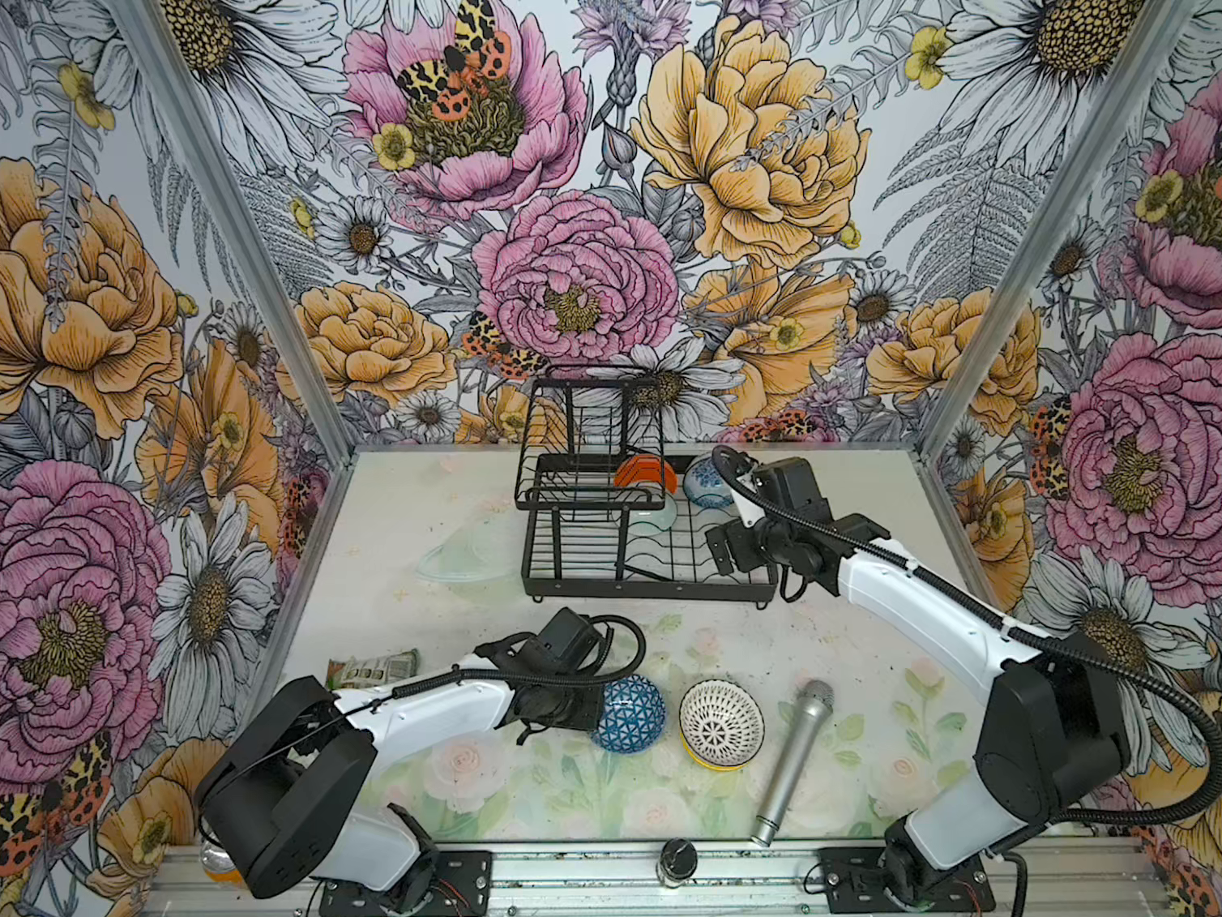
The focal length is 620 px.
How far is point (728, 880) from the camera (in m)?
0.769
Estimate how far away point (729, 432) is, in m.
1.266
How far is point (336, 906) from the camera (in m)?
0.735
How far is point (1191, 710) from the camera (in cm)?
40.7
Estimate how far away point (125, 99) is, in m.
0.720
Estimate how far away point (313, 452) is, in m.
1.176
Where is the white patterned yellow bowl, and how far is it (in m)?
(722, 722), 0.851 m
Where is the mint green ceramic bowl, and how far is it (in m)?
(647, 523), 1.087 m
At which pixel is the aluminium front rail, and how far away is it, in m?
(647, 907), 0.746 m
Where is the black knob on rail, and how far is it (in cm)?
(678, 859), 68.5 cm
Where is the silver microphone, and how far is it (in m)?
(816, 698), 0.865 m
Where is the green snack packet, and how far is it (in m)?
(353, 672), 0.898 m
